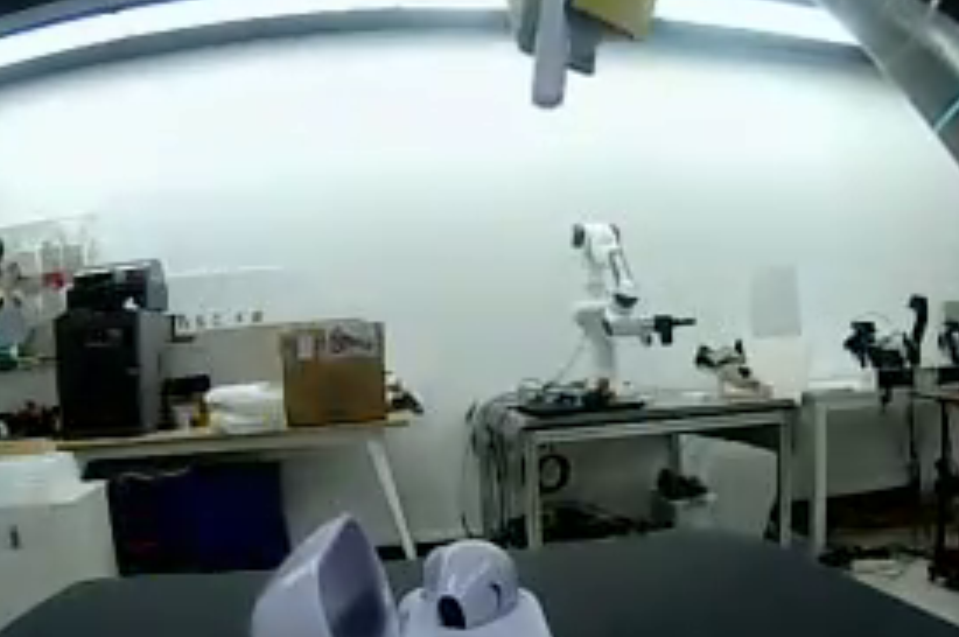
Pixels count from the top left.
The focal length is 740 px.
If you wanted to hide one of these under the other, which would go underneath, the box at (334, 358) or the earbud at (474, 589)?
The earbud.

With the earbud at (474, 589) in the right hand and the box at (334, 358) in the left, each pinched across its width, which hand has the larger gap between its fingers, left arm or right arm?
Left arm.

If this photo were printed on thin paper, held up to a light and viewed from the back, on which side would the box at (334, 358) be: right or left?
Right.

